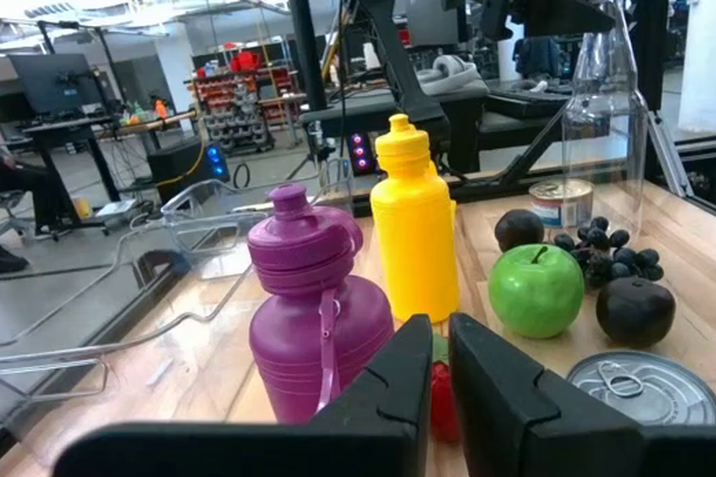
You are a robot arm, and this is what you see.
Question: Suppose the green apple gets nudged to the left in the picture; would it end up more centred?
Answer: Yes

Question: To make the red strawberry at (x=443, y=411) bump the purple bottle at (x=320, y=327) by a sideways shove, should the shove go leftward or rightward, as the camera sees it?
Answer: Leftward

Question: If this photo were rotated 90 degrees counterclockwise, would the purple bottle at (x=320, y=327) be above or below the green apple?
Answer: Below

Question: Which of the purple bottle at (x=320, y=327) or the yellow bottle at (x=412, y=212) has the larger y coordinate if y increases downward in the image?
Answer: The purple bottle

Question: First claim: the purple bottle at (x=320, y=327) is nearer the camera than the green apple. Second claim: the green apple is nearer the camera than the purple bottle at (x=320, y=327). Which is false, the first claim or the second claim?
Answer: The second claim

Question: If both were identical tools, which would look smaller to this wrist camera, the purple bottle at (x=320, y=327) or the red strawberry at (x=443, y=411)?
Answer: The red strawberry

